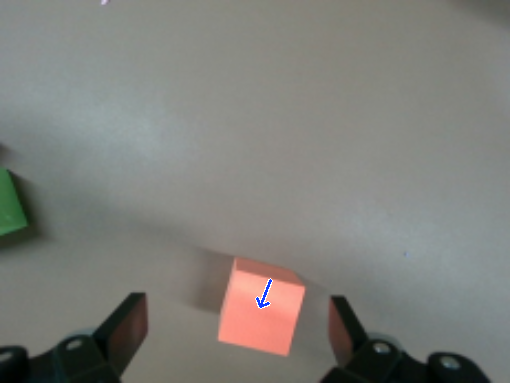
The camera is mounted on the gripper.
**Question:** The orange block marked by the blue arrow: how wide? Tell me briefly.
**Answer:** My estimate is 6.3 centimeters.

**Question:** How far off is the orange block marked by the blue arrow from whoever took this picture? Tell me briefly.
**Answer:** The camera is 25.3 centimeters from the orange block marked by the blue arrow.

